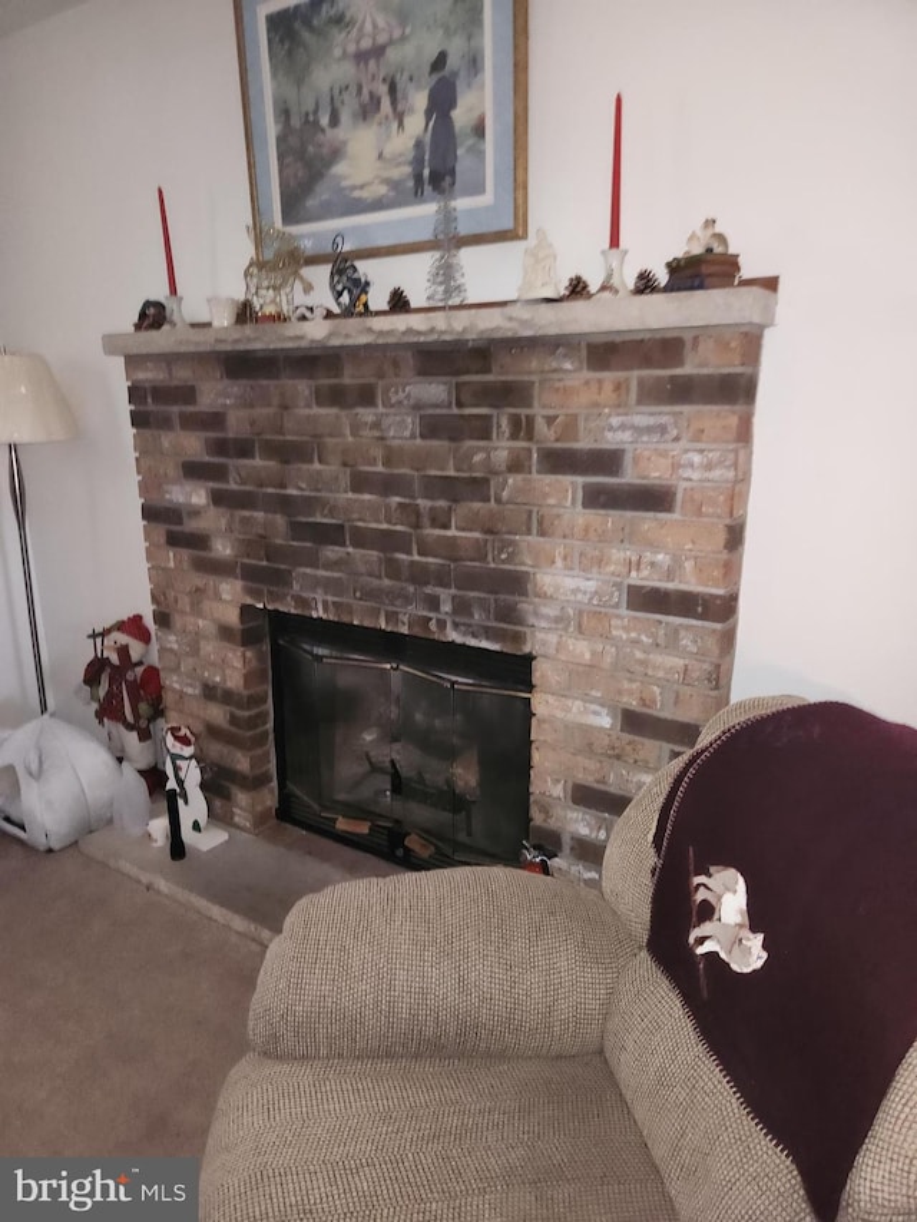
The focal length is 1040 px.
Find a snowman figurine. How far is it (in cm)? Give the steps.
Pixel: (182, 787)
Edges: (178, 725), (182, 855)
Span in the image = √((182 − 178)² + (855 − 725)²) = 130 px
True span ≈ 35.2 cm
Depth = focal length × true span ÷ span in the image = 1040 × 35.2 ÷ 130 = 281.6 cm
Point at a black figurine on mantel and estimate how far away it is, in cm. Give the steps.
Pixel: (348, 282)
Edges: (335, 235), (357, 314)
Span in the image = √((357 − 335)² + (314 − 235)²) = 82 px
True span ≈ 17.6 cm
Depth = focal length × true span ÷ span in the image = 1040 × 17.6 ÷ 82 = 223.2 cm
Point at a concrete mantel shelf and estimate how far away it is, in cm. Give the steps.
Pixel: (469, 327)
Edges: (102, 344), (773, 304)
Span in the image = √((773 − 102)² + (344 − 304)²) = 672 px
True span ≈ 129.6 cm
Depth = focal length × true span ÷ span in the image = 1040 × 129.6 ÷ 672 = 200.6 cm
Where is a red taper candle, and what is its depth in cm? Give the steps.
Pixel: (616, 182)
Edges: (615, 249), (619, 93)
Span in the image = √((619 − 615)² + (249 − 93)²) = 156 px
True span ≈ 29.1 cm
Depth = focal length × true span ÷ span in the image = 1040 × 29.1 ÷ 156 = 194.0 cm
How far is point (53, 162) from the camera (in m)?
2.880
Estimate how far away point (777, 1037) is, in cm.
143.4
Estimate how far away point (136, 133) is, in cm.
268.5
